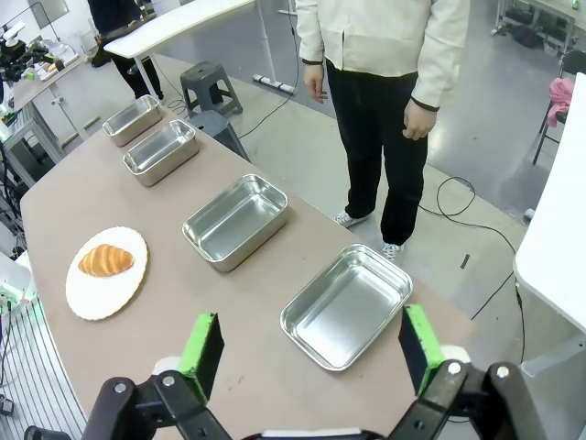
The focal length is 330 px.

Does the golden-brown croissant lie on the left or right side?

left

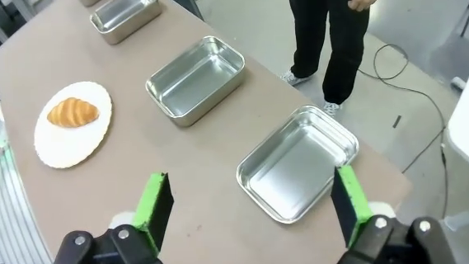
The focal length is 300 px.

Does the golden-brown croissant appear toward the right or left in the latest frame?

left

